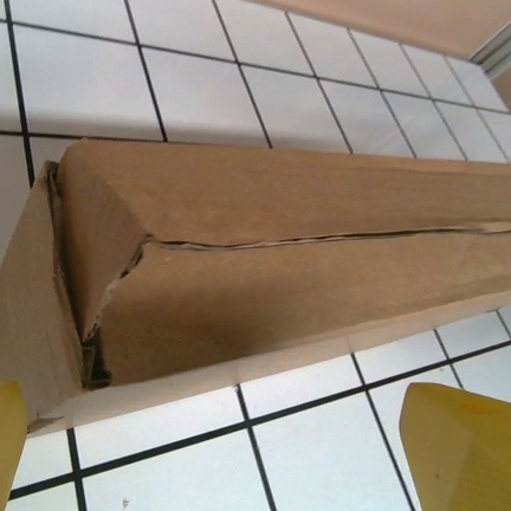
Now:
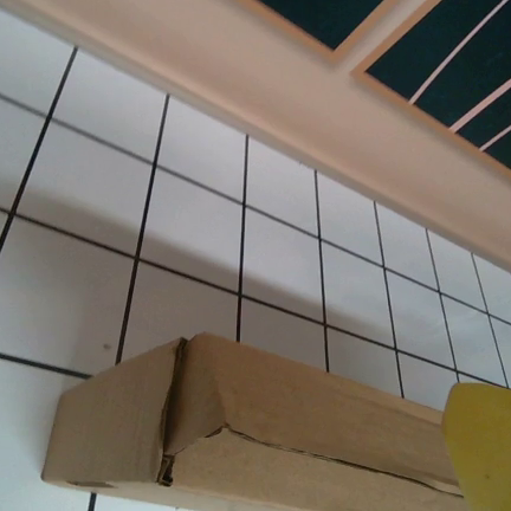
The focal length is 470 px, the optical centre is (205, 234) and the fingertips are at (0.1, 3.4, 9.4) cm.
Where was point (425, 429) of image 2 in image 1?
[436, 180]
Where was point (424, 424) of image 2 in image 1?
[430, 175]
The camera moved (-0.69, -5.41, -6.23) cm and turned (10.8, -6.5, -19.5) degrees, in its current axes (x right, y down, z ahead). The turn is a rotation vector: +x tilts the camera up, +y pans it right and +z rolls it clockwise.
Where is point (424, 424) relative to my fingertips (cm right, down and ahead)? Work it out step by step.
Same point in image 1: (430, 175)
Lens distortion: small
With the camera's turn undone = (430, 175) rotated by (-10.8, 6.5, 19.5) degrees = (493, 355)
Parallax in x = 493 − 424 = 69 px
Pixels from centre = 493 − 205 = 288 px
Depth = (focal length × move right − pixels from centre × move ahead) / parallax = (470 × (-0.69) − 288 × (-6.23)) / 69 = (-324.3 − (-1794.24)) / 69 = 1469.94 / 69 = 21.3 cm
Right of the camera = (x − centre x) × depth / focal length = (424 − 205) × 21.3 / 470 = 9.9 cm
Down from the camera = (y − centre y) × depth / focal length = (424 − 234) × 21.3 / 470 = 8.6 cm
Offset = (right, down, depth) − fingertips = (9.9, 8.6, 21.3) − (0.1, 3.4, 9.4) = (9.8, 5.2, 11.9) cm
Would the fingertips close on that exact spot? no
